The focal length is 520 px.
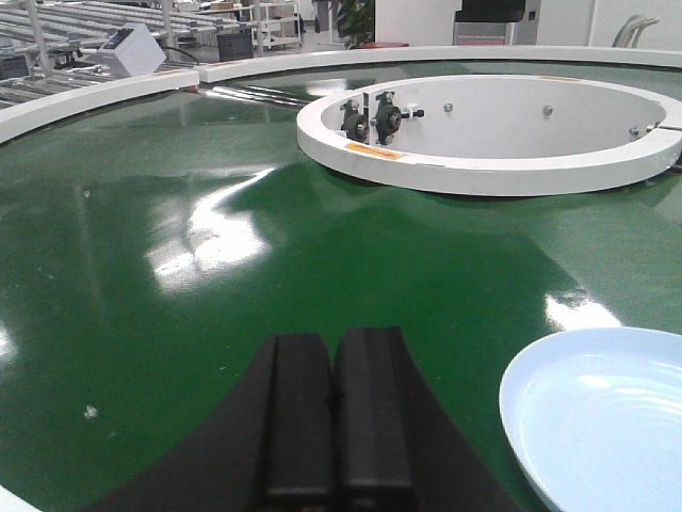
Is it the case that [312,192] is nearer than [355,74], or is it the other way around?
[312,192]

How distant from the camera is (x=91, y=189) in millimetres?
675

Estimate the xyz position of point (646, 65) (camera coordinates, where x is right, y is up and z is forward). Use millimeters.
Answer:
(816, 437, 1360)

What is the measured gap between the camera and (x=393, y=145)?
1.093 m

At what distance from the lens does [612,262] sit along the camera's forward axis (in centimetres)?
46.2

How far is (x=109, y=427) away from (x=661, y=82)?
1.311 m

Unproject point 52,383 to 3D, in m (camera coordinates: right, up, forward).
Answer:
(-0.182, -0.098, 0.346)

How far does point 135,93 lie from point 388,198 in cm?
80.6

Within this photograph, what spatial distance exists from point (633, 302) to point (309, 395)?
1.293ft

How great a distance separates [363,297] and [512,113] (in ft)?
2.655

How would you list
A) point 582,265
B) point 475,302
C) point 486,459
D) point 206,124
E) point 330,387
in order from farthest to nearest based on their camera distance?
point 206,124 > point 582,265 > point 475,302 > point 486,459 > point 330,387

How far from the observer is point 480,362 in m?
0.353

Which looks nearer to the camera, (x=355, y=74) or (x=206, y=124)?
(x=206, y=124)

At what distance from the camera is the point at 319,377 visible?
0.330 ft

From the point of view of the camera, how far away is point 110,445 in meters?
0.299

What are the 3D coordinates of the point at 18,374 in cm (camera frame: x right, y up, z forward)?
(-21.0, -9.4, 35.5)

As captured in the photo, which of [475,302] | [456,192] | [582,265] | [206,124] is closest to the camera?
[475,302]

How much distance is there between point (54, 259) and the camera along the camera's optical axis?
1.654 feet

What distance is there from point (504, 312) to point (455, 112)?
788 millimetres

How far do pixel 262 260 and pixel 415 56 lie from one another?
1253mm

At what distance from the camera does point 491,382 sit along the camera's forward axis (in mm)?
336

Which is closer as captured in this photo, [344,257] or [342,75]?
[344,257]

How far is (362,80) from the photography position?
131.4cm
